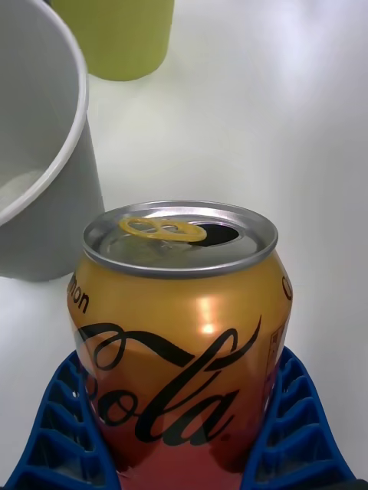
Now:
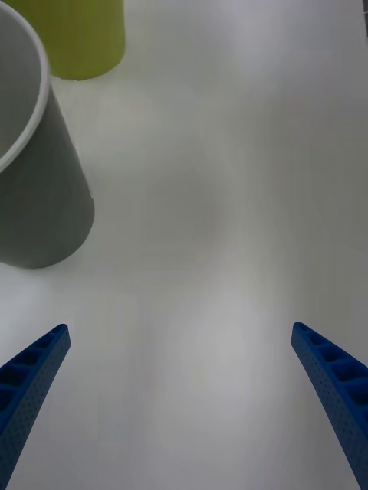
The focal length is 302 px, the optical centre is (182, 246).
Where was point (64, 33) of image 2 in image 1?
[109, 28]
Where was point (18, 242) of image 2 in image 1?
[20, 263]
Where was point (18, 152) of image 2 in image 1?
[37, 192]
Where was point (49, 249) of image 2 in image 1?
[52, 267]
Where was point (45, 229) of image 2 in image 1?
[52, 252]
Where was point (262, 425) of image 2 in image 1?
out of view
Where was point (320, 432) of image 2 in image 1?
out of view
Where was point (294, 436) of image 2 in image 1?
out of view
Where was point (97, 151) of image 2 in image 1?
[121, 160]
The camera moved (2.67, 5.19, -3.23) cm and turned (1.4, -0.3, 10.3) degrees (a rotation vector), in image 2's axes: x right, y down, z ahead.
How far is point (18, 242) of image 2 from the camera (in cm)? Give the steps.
Match in image 1: (20, 263)
Lens distortion: small
Without the rotation = (20, 263) rotated by (-1.4, 0.3, -10.3) degrees = (28, 299)
Parallax in y = 299 - 242 = 57 px
Pixels from centre = 299 - 246 = 53 px
Depth = (focal length * move down - pixels from centre * move ahead) / parallax = (302 * 5.19 - 53 * (-3.23)) / 57 = (1567.38 - (-171.19)) / 57 = 1738.57 / 57 = 30.5 cm
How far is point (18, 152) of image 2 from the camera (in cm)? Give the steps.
Match in image 1: (37, 192)
Lens distortion: small
Without the rotation = (37, 192) rotated by (-1.4, 0.3, -10.3) degrees = (33, 226)
Parallax in y = 226 - 152 = 74 px
Pixels from centre = 226 - 246 = -20 px
Depth = (focal length * move down - pixels from centre * move ahead) / parallax = (302 * 5.19 - (-20) * (-3.23)) / 74 = (1567.38 - 64.6) / 74 = 1502.78 / 74 = 20.3 cm
